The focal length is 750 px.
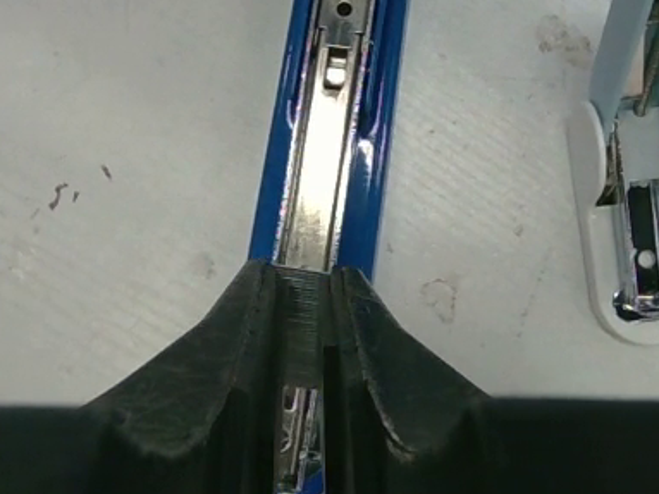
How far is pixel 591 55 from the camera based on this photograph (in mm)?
209

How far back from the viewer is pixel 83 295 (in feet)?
0.715

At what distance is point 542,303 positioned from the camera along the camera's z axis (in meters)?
0.211

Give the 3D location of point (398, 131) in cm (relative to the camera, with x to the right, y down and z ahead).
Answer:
(2.0, -3.3, 21.3)

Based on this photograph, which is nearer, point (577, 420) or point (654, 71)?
point (577, 420)

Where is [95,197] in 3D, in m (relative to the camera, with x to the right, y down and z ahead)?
(-0.069, -0.015, 0.217)

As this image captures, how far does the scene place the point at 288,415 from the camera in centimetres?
16.5

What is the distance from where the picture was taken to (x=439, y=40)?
8.33 inches

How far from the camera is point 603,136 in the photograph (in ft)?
0.617

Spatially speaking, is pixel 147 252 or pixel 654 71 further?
pixel 147 252

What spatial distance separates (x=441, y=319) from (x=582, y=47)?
0.087 metres

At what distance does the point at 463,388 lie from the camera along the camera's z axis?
3.43 inches

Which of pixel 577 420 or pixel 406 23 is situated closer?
pixel 577 420

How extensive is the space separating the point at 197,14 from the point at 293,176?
0.217 feet

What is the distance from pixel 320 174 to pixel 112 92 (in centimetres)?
7.5

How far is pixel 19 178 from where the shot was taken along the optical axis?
0.219 metres

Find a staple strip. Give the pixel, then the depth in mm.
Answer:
(298, 324), 154 mm

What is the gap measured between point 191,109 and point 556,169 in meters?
0.106
